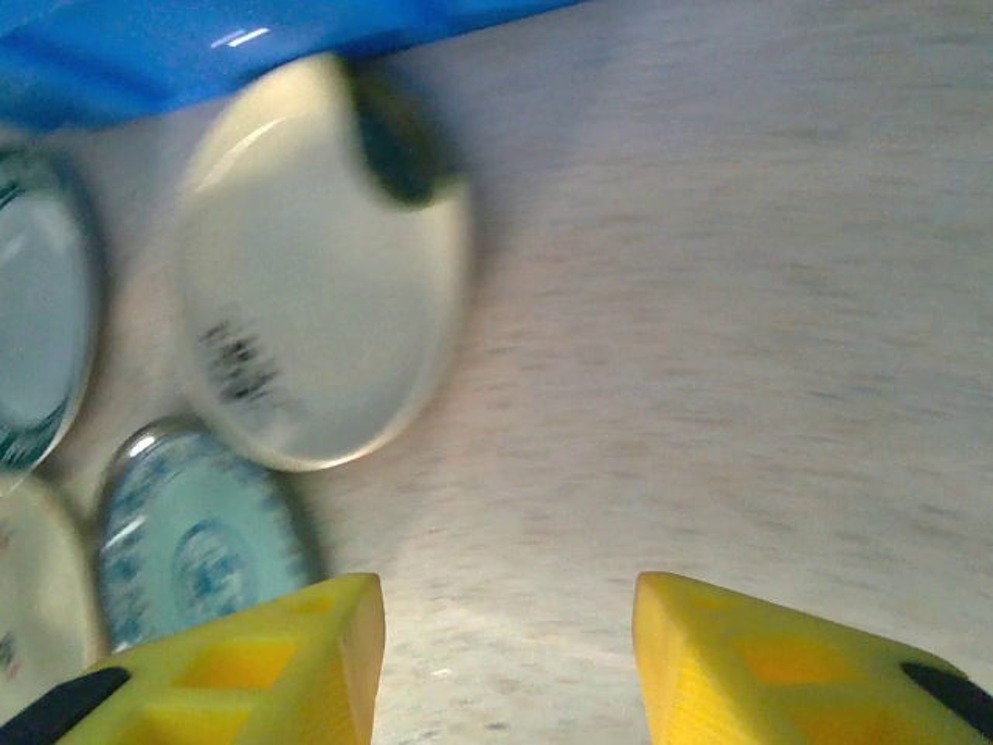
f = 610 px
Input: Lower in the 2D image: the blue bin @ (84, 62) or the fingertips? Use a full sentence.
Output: The fingertips are lower in the 2D image.
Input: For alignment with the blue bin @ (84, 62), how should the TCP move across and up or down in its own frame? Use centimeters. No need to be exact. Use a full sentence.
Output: The end effector points straight at the blue bin after shifting 16 cm left and 8 cm up.
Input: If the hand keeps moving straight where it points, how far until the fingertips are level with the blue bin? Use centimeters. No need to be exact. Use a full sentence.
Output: The remaining forward travel before the fingers are even with the blue bin is 19 cm.
